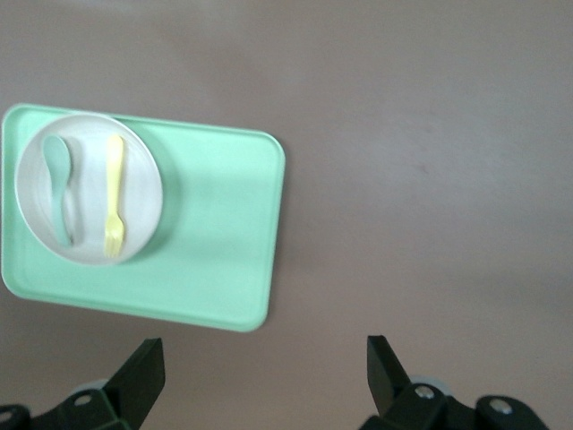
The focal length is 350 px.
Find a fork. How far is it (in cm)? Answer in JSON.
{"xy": [114, 224], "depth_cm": 46.3}
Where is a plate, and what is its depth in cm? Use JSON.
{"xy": [86, 132], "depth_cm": 45.1}
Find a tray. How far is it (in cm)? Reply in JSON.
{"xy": [201, 272], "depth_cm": 47.0}
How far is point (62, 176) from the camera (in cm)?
45.0
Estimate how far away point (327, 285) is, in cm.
46.1
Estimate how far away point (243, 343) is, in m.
0.481
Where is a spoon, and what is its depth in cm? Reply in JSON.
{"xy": [55, 148], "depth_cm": 44.4}
